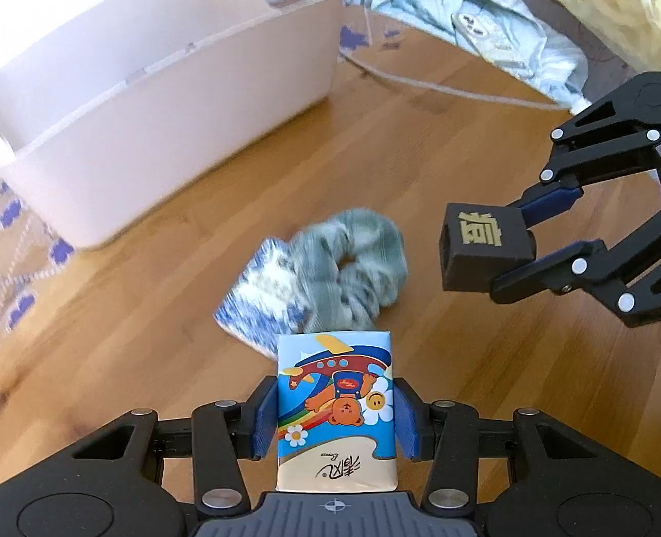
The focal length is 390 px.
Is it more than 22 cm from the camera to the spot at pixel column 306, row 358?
No.

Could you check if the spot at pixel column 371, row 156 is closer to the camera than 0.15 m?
No.

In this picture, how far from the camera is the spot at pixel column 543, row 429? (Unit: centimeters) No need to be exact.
8 cm.

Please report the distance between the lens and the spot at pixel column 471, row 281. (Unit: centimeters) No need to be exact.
17 cm.

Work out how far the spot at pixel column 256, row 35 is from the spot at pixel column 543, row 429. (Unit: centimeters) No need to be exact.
25 cm.

